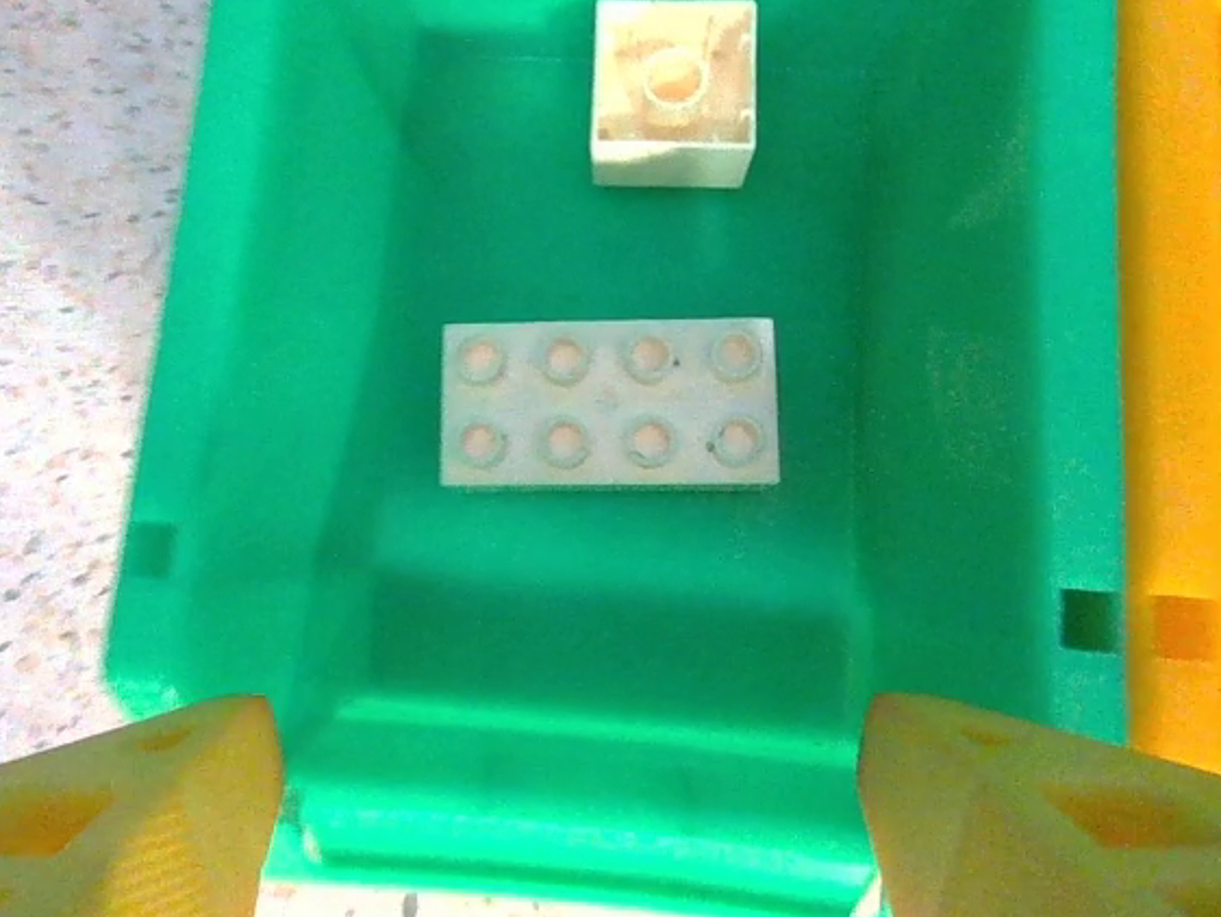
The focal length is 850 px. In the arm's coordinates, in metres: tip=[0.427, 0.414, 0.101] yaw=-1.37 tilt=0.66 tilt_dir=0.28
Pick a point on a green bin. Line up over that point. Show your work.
Green bin: at (220, 329)
Spot straight below the gripper: (590, 673)
Error right in the image ~ -0.046 m
Error up in the image ~ 0.050 m
Image right, in the arm's axes = (cos(yaw), sin(yaw)) = (cos(-1.37), sin(-1.37)) = (0.199, -0.980)
Image up, in the arm's axes = (-sin(yaw), cos(yaw)) = (0.980, 0.199)
Move = error right * image right + error up * image up = -0.046 * (0.199, -0.980) + 0.050 * (0.980, 0.199) = (0.040, 0.055) m
New position = tip + move = (0.427, 0.414) + (0.040, 0.055) = (0.467, 0.469) m
Distance to move = sqrt(0.040**2 + 0.055**2) = 0.068 m
Lined up to begin with (within 0.02 m)? 0.068 >= 0.02, so no
